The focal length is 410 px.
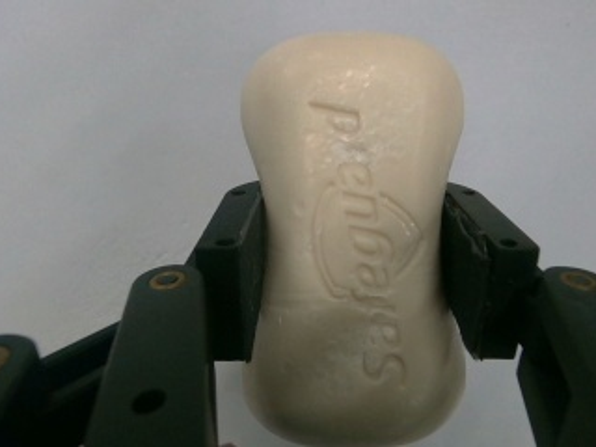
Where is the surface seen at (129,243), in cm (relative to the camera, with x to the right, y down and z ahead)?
(-6.1, 0.7, 15.1)

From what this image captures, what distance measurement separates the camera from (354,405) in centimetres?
8.2

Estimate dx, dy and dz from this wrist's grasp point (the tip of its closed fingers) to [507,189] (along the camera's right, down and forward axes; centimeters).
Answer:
(7.2, -0.9, 4.9)

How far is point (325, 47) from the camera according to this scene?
83 mm

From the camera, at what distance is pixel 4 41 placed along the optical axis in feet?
0.53

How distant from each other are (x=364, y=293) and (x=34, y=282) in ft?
0.41

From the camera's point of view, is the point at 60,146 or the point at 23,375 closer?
the point at 23,375

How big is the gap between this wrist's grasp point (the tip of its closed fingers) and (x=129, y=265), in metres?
0.09

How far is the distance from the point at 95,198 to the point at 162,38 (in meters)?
0.07

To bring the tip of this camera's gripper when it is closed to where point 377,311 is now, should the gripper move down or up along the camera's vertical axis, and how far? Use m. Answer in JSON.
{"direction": "down", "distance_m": 0.023}

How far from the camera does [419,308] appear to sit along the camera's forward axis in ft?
0.28

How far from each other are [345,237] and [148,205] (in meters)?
0.10

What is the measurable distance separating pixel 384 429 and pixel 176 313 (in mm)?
49

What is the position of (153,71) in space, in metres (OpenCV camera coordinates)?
(-0.056, -0.059, 0.160)

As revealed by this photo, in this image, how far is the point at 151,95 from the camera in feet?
0.52

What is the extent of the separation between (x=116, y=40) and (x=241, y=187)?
10.2 centimetres

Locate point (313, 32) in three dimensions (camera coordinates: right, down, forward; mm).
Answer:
(7, -77, 163)

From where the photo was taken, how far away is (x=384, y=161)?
0.08m

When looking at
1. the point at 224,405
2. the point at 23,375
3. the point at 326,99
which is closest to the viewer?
the point at 23,375

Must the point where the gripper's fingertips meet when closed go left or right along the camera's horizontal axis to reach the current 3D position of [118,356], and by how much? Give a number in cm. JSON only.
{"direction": "left", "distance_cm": 3.7}

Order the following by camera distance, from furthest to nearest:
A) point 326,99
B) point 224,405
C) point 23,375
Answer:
1. point 224,405
2. point 326,99
3. point 23,375

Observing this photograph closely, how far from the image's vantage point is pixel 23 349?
61 millimetres

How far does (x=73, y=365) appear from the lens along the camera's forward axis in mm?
69

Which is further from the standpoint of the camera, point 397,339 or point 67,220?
point 67,220

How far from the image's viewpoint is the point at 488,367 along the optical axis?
14.7 centimetres

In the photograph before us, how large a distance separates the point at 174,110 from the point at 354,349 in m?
0.12

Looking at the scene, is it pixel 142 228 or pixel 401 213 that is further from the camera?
pixel 142 228
